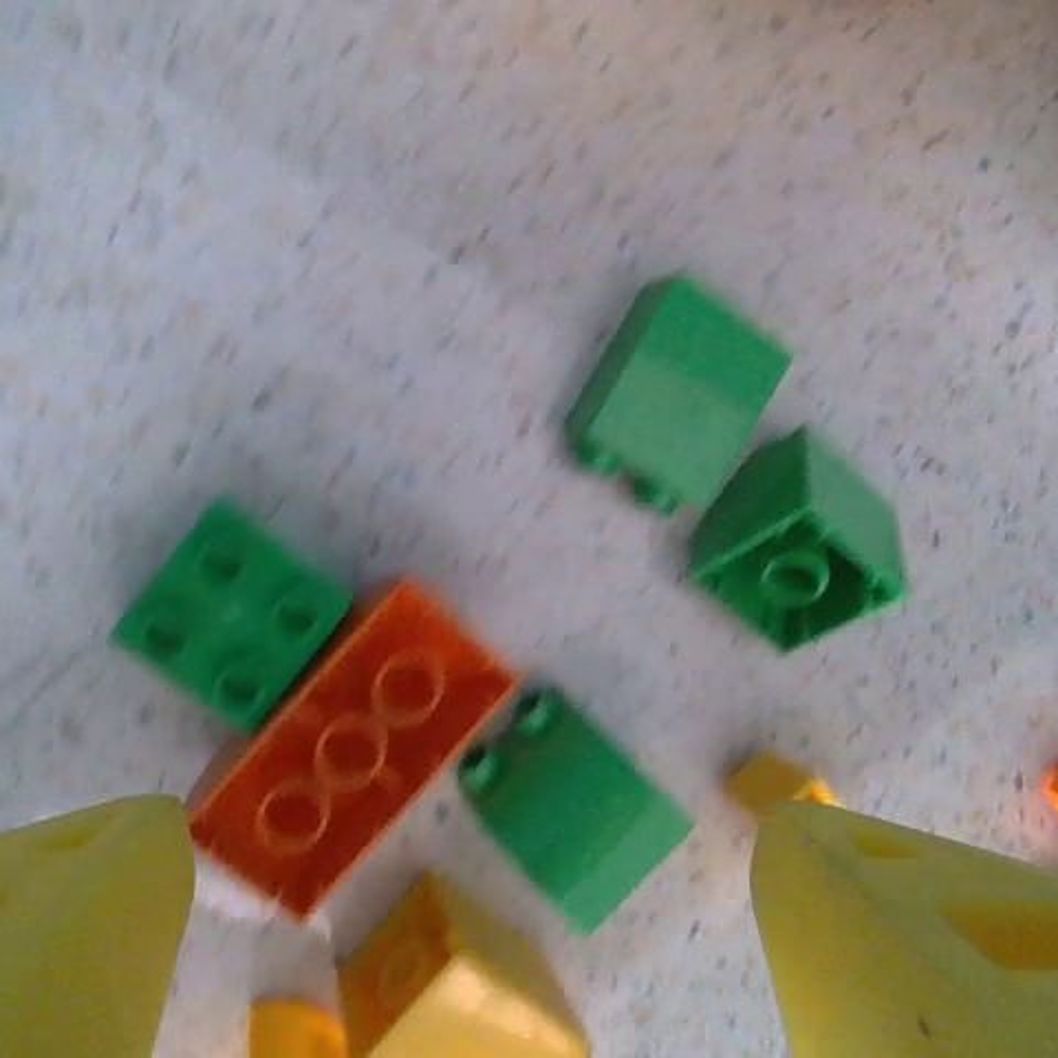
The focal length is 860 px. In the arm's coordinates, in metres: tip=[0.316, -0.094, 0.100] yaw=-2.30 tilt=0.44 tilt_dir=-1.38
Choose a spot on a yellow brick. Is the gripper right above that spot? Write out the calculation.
Yellow brick: at (448, 970)
Going straight down, the gripper lands at: (371, 667)
Offset right in the picture ≈ 0.012 m
Offset up in the picture ≈ -0.057 m
Picture right, in the arm's axes = (cos(yaw), sin(yaw)) = (cos(-2.30), sin(-2.30)) = (-0.666, -0.746)
Picture up, in the arm's axes = (-sin(yaw), cos(yaw)) = (0.746, -0.666)
Move = offset right · picture right + offset up · picture up = 0.012 · (-0.666, -0.746) + (-0.057) · (0.746, -0.666) = (-0.051, 0.029) m
Target = tip + move = (0.316, -0.094) + (-0.051, 0.029) = (0.265, -0.065) m
Distance to move = √((-0.051)² + 0.029²) = 0.059 m
Lined up (within 0.02 m)? 0.059 ≥ 0.02, so no
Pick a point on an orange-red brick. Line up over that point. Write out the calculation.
Orange-red brick: at (353, 746)
Going straight down, the gripper lands at: (371, 667)
Offset right in the picture ≈ -0.003 m
Offset up in the picture ≈ -0.016 m
Picture right, in the arm's axes = (cos(yaw), sin(yaw)) = (cos(-2.30), sin(-2.30)) = (-0.666, -0.746)
Picture up, in the arm's axes = (-sin(yaw), cos(yaw)) = (0.746, -0.666)
Move = offset right · picture right + offset up · picture up = -0.003 · (-0.666, -0.746) + (-0.016) · (0.746, -0.666) = (-0.010, 0.013) m
Target = tip + move = (0.316, -0.094) + (-0.010, 0.013) = (0.306, -0.081) m
Distance to move = √((-0.010)² + 0.013²) = 0.016 m
Lined up before moving (within 0.02 m)? 0.016 < 0.02, so yes
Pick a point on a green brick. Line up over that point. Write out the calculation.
Green brick: at (576, 807)
Going straight down, the gripper lands at: (371, 667)
Offset right in the picture ≈ 0.039 m
Offset up in the picture ≈ -0.031 m
Picture right, in the arm's axes = (cos(yaw), sin(yaw)) = (cos(-2.30), sin(-2.30)) = (-0.666, -0.746)
Picture up, in the arm's axes = (-sin(yaw), cos(yaw)) = (0.746, -0.666)
Move = offset right · picture right + offset up · picture up = 0.039 · (-0.666, -0.746) + (-0.031) · (0.746, -0.666) = (-0.049, -0.008) m
Target = tip + move = (0.316, -0.094) + (-0.049, -0.008) = (0.267, -0.102) m
Distance to move = √((-0.049)² + (-0.008)²) = 0.050 m
Lined up before moving (within 0.02 m)? 0.050 ≥ 0.02, so no
